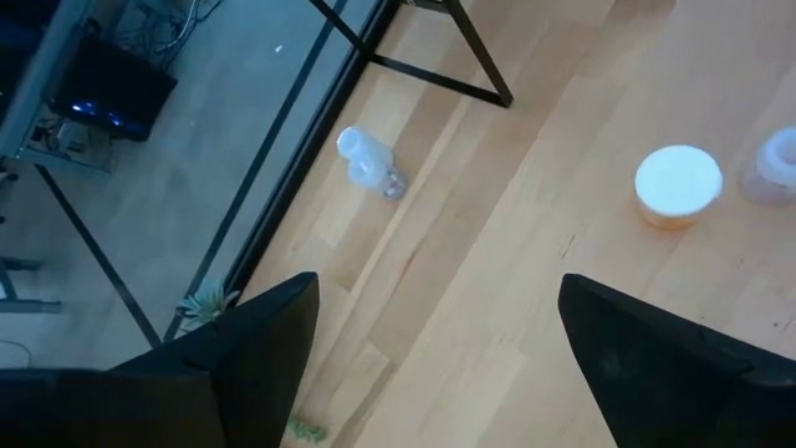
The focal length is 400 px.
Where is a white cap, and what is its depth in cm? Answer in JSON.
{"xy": [678, 187], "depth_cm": 24.9}
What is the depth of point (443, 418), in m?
0.358
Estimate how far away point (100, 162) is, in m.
2.780
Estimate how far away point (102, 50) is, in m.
2.293
